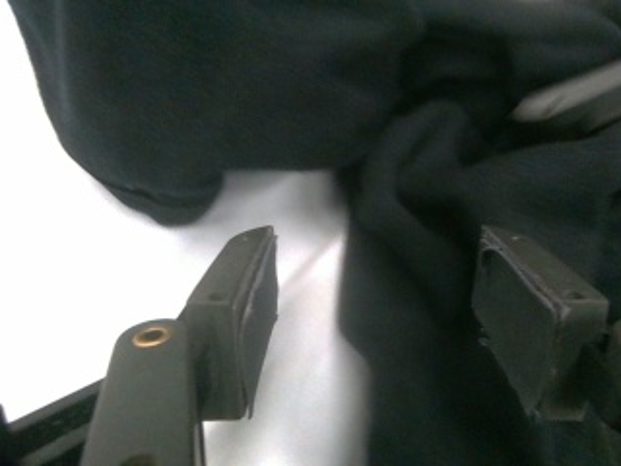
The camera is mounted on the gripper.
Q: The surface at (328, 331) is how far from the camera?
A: The surface at (328, 331) appears at a camera distance of 5.6 in.
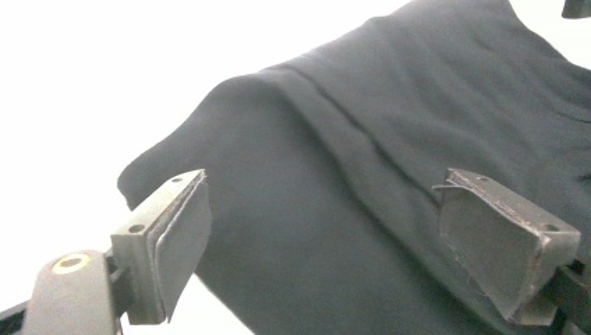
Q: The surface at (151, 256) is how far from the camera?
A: The surface at (151, 256) appears at a camera distance of 2.6 in.
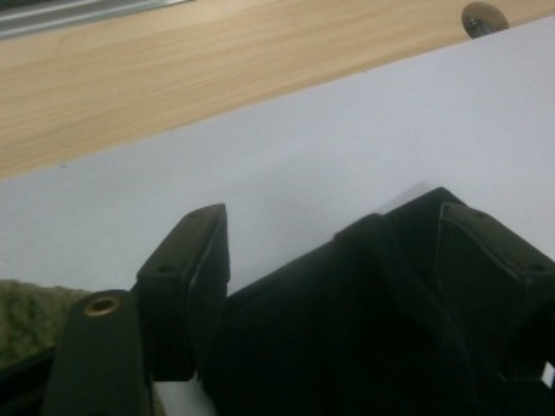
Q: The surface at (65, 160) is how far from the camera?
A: The surface at (65, 160) appears at a camera distance of 9.3 in.
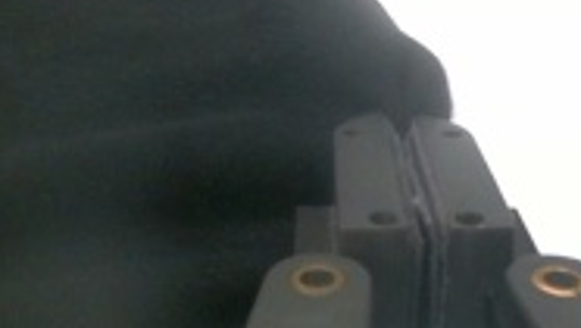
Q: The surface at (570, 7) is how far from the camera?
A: The surface at (570, 7) appears at a camera distance of 8.3 in.
